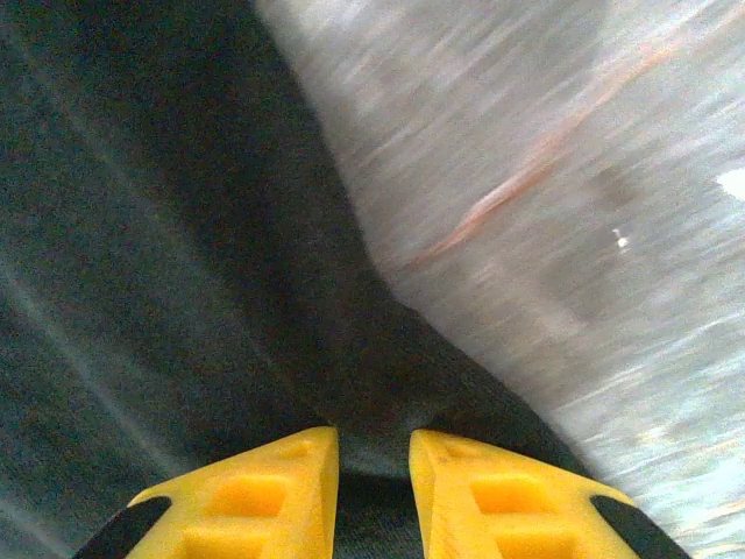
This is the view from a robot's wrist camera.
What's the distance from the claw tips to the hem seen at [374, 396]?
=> About 17 millimetres.
